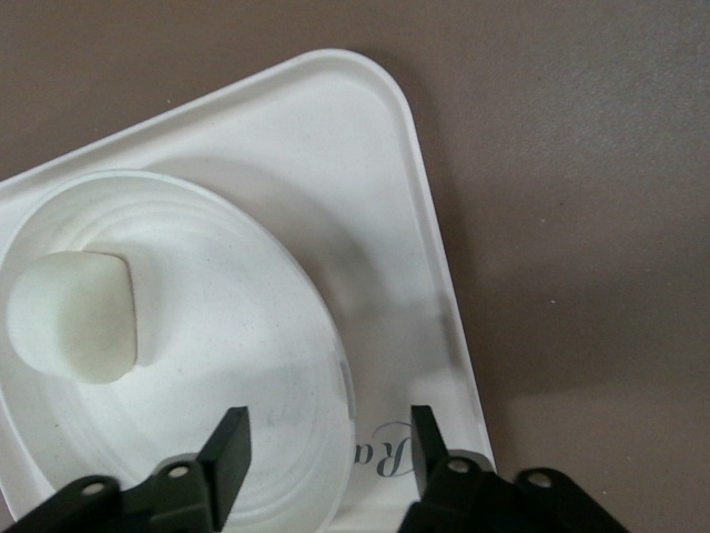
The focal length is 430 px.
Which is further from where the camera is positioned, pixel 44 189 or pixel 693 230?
pixel 44 189

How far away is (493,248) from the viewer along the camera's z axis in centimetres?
17.1

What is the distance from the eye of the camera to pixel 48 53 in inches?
8.48

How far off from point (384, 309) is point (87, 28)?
0.645ft

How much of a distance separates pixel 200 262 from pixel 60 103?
0.373 feet

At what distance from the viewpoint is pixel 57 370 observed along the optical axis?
191 mm

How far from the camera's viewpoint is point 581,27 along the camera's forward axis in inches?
5.82

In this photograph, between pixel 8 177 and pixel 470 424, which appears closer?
pixel 470 424

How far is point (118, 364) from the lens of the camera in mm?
217

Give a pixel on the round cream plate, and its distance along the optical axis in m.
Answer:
(233,345), 0.211 m

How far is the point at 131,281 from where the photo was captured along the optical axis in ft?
0.722

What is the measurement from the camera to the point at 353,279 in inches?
7.41

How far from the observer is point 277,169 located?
0.188 metres

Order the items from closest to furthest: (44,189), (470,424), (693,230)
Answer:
1. (693,230)
2. (470,424)
3. (44,189)

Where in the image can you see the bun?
(72, 315)

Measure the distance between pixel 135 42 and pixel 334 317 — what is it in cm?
15.9

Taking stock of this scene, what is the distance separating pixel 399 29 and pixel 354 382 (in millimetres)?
150

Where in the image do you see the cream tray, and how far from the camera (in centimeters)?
(366, 189), 17.9 centimeters

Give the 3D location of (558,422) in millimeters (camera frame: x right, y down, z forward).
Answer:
(84, 64, 178)

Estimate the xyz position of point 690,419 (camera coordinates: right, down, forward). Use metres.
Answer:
(0.127, 0.058, 0.163)
